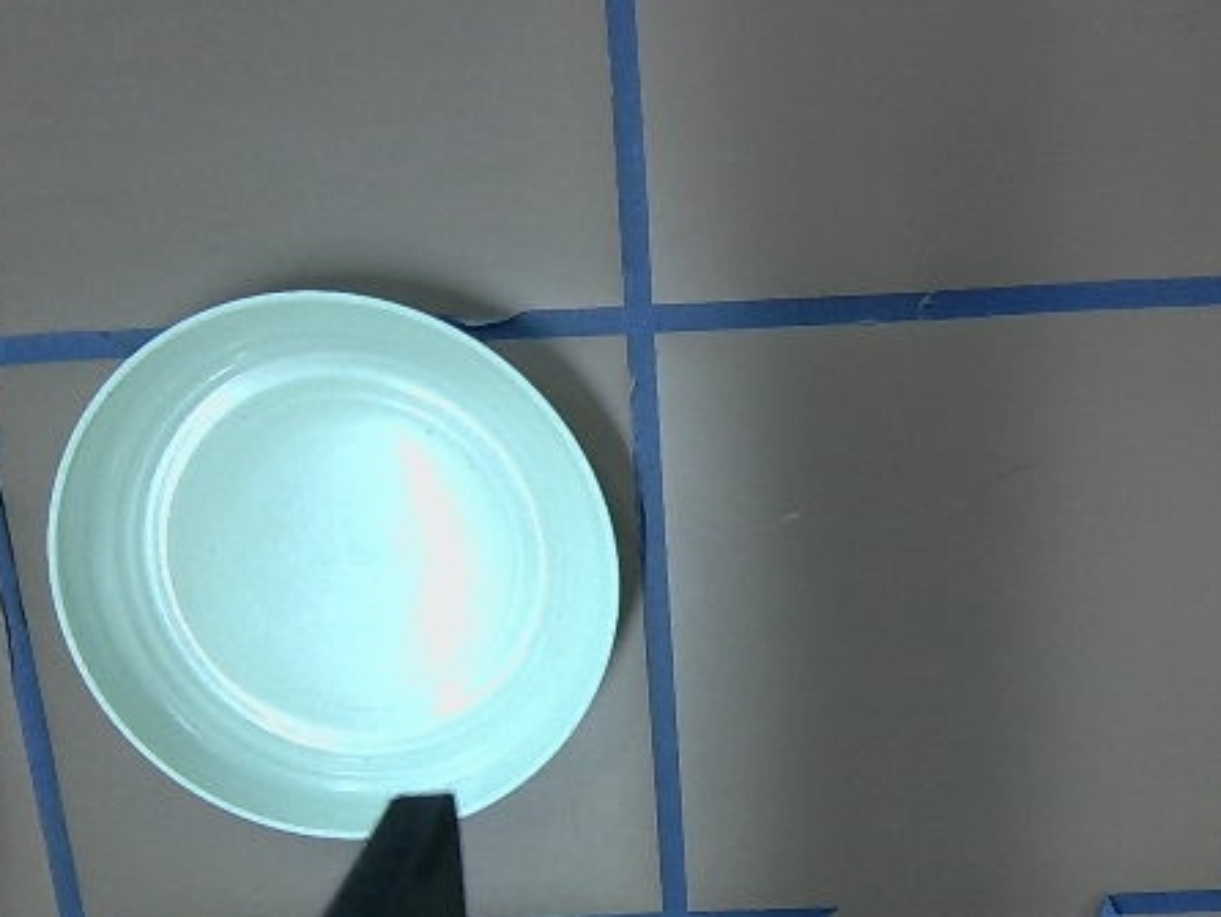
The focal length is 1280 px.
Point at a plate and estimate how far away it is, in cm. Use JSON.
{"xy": [335, 565], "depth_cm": 46.1}
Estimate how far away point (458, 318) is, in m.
0.44
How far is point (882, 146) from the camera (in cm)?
42.9
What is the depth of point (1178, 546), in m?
0.46
